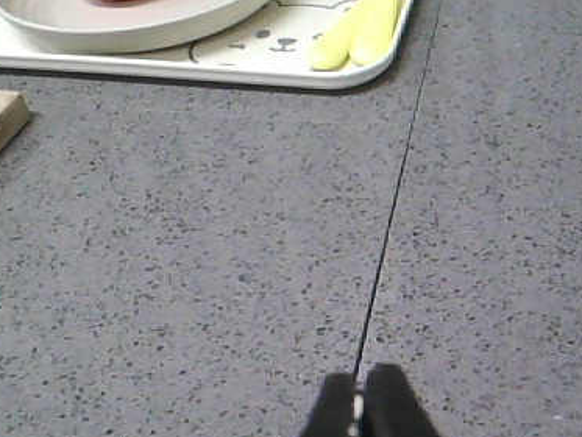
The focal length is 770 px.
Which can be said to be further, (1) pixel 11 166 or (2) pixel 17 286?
(1) pixel 11 166

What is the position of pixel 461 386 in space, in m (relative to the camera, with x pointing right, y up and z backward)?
(0.062, -0.061, -0.277)

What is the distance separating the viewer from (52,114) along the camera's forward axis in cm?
44.5

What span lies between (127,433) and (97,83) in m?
0.247

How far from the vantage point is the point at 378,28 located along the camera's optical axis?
0.451 meters

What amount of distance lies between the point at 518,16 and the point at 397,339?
265 mm

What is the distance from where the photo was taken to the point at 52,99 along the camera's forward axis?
45.9 cm

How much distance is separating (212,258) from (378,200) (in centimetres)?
8.1

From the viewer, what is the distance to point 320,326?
0.306 metres

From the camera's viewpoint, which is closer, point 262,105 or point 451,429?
point 451,429

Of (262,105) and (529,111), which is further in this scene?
(262,105)

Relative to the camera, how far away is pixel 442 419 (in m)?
0.268

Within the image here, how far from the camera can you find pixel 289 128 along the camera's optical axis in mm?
409

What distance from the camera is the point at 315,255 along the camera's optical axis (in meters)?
0.335

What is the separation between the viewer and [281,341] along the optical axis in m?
0.303

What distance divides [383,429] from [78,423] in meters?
0.221

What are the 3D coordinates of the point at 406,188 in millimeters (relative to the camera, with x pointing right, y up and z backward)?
(55, 15, -362)

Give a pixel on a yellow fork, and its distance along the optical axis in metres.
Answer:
(372, 10), 0.470 metres
